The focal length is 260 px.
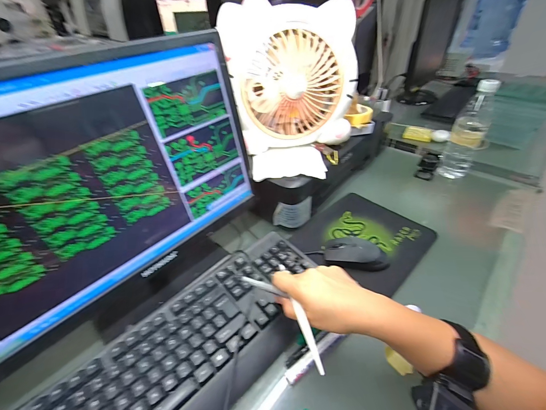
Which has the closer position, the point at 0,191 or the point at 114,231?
the point at 0,191

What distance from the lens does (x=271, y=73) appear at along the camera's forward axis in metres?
0.454

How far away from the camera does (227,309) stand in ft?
1.224

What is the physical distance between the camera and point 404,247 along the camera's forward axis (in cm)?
47.4

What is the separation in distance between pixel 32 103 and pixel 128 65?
0.106m

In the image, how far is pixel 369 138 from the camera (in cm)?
62.1

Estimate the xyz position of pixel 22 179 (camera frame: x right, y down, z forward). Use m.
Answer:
(-0.256, -0.026, 0.262)

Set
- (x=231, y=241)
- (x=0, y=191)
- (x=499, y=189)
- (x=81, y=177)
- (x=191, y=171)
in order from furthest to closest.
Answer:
1. (x=499, y=189)
2. (x=231, y=241)
3. (x=191, y=171)
4. (x=81, y=177)
5. (x=0, y=191)

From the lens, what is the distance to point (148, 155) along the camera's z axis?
1.123 feet

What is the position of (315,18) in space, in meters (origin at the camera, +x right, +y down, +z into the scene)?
(0.071, -0.314, 0.431)

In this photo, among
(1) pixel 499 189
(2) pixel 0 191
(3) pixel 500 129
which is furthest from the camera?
(3) pixel 500 129

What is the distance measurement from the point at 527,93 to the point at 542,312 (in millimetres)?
541

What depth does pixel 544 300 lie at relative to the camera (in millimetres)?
504

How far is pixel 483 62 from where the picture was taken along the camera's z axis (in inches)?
52.73

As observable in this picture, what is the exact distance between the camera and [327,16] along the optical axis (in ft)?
1.430

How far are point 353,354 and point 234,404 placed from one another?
0.650 ft

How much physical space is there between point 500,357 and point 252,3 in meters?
0.564

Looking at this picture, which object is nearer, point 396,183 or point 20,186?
point 20,186

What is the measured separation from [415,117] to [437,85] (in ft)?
0.528

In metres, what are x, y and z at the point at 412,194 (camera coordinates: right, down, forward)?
(0.380, -0.029, 0.700)

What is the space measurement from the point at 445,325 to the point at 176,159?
39.8 cm

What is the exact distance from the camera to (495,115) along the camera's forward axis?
768 millimetres

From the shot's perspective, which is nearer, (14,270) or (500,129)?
(14,270)
